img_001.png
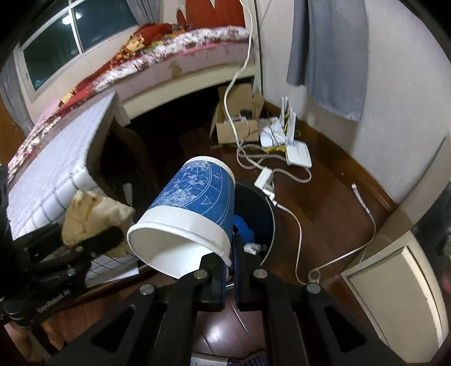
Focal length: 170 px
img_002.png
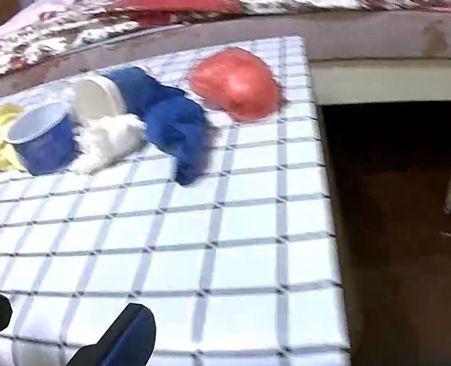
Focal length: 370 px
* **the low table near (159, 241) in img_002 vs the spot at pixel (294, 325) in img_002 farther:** The low table near (159, 241) in img_002
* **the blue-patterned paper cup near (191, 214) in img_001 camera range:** 9.0 cm
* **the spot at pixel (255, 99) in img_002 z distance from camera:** 35.1 cm
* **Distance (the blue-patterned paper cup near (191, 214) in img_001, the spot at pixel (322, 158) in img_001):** 78.0 cm
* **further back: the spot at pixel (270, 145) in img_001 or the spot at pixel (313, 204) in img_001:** The spot at pixel (270, 145) in img_001
